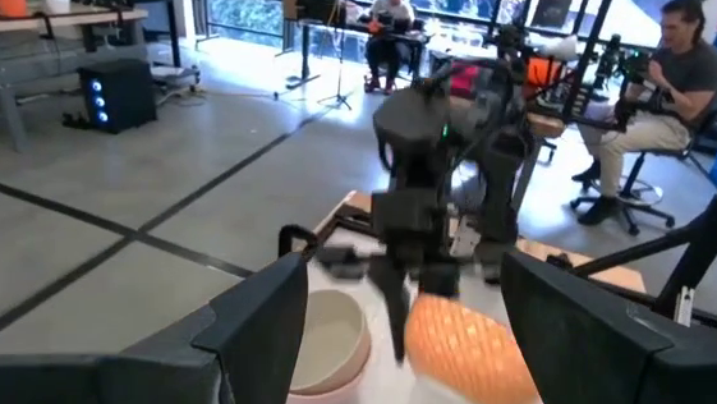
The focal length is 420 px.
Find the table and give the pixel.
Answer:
[393,311]

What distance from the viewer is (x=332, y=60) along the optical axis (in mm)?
4740

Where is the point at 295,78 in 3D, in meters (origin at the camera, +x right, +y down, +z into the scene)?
(-0.706, -1.394, 4.682)

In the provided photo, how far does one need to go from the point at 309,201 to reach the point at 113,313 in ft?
4.069

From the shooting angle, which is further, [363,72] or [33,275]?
[363,72]

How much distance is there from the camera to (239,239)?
222.1 cm

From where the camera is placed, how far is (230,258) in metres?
2.079

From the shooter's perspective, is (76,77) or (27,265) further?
(76,77)

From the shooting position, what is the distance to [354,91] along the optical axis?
4661 mm

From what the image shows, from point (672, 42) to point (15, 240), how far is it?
3.658 m

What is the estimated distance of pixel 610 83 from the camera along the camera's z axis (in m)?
2.232

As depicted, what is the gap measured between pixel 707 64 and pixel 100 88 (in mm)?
3907

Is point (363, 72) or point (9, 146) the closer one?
point (9, 146)

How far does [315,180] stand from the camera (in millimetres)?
2868

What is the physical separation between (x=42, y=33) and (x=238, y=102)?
164.5cm

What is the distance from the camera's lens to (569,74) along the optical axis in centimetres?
217.1

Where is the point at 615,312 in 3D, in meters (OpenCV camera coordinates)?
(0.044, 0.019, 0.070)

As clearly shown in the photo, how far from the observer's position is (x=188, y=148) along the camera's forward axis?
3122 millimetres
